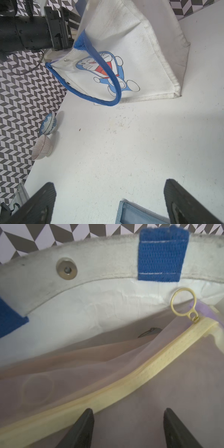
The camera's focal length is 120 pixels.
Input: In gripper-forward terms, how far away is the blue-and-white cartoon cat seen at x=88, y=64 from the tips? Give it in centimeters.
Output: 25.0
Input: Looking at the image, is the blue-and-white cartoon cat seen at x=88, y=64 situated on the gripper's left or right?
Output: left
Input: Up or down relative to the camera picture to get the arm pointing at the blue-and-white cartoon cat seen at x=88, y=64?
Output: up
